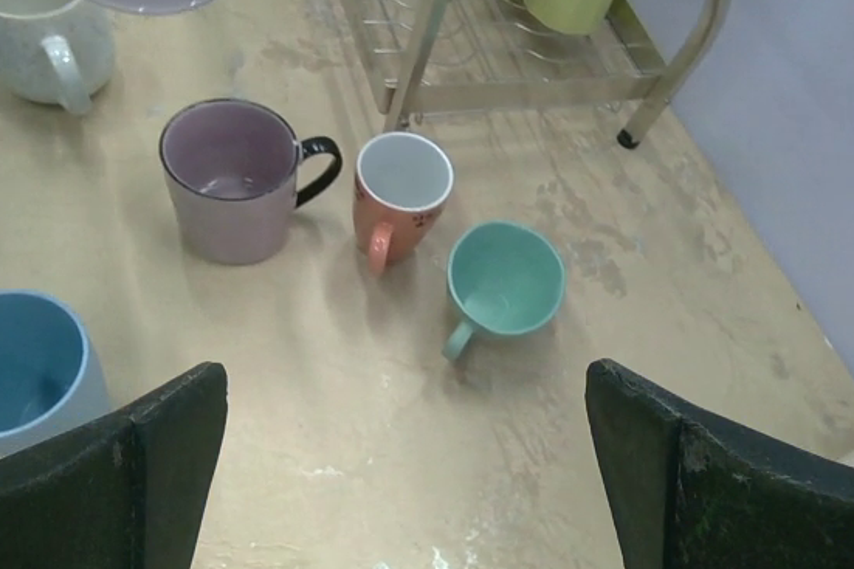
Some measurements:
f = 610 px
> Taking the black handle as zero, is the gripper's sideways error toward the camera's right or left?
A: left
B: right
B
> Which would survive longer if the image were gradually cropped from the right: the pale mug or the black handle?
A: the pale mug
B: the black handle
A
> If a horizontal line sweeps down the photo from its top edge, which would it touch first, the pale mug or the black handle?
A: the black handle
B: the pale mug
B
